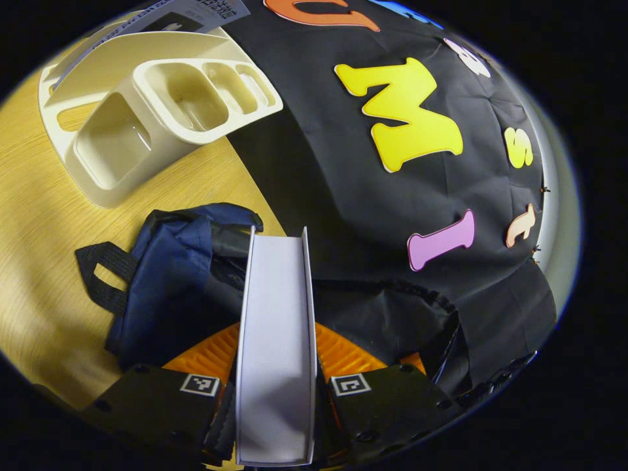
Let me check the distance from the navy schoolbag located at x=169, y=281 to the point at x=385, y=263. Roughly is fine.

As the crow flies, the navy schoolbag located at x=169, y=281 to the point at x=385, y=263 is 61 centimetres.

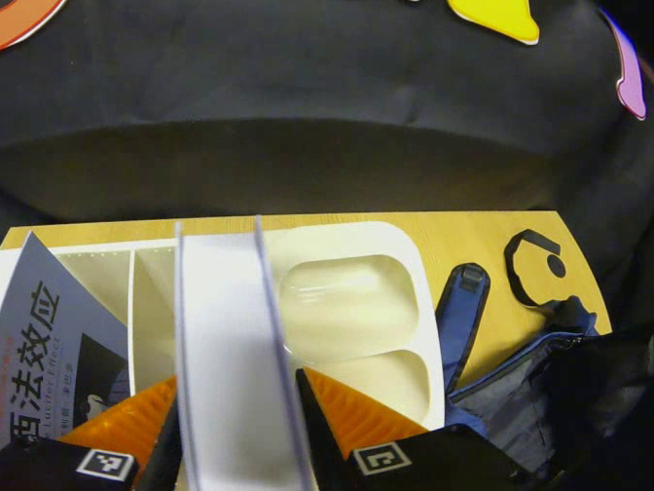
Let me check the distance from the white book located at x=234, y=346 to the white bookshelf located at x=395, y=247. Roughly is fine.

As the crow flies, the white book located at x=234, y=346 to the white bookshelf located at x=395, y=247 is 13 centimetres.

